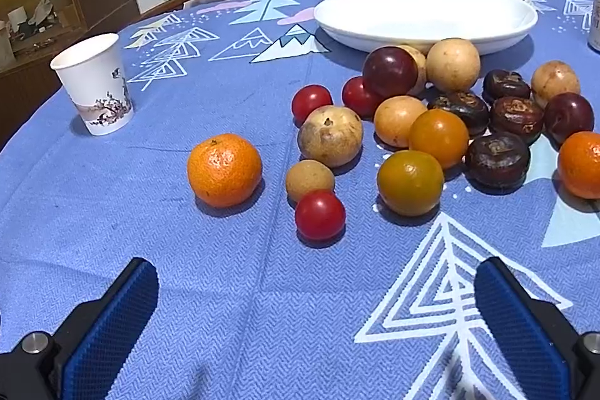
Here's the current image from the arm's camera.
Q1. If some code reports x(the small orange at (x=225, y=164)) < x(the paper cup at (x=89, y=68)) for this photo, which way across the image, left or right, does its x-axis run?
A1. left

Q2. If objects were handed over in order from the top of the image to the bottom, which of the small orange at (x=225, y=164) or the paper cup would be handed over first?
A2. the paper cup

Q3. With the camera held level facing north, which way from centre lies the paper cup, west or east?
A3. west

